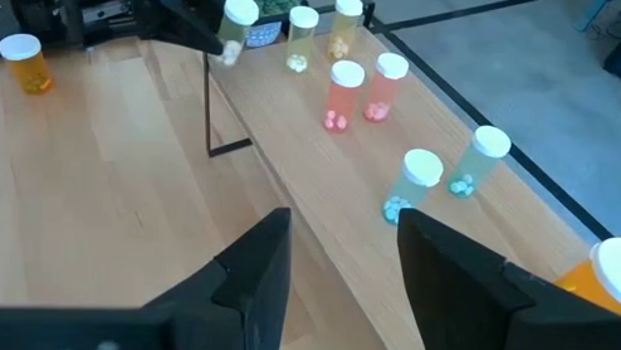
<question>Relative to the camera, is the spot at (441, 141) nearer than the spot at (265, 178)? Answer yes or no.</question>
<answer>Yes</answer>
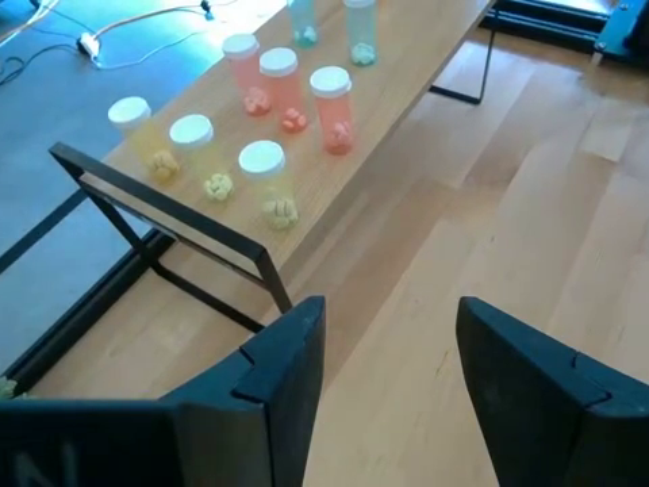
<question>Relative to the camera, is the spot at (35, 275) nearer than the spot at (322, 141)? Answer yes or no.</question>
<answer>No</answer>
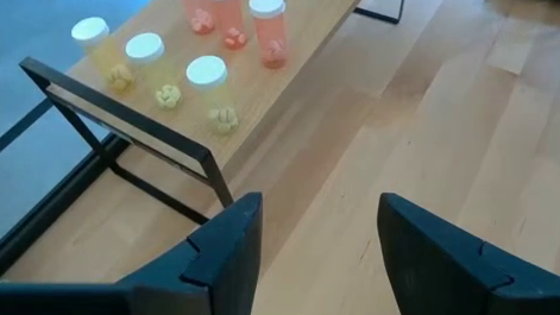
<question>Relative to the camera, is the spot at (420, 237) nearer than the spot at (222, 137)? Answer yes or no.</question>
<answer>Yes</answer>
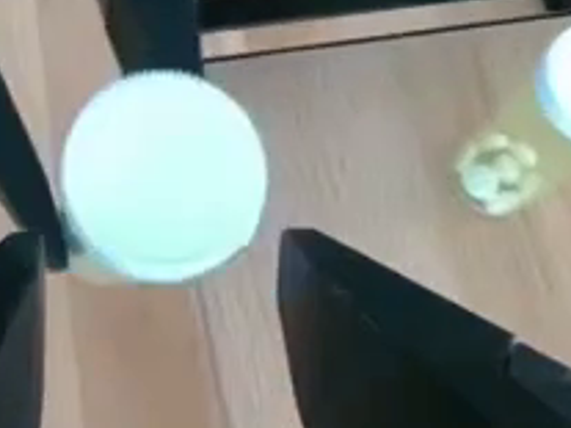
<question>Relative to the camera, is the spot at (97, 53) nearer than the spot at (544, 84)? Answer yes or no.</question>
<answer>No</answer>
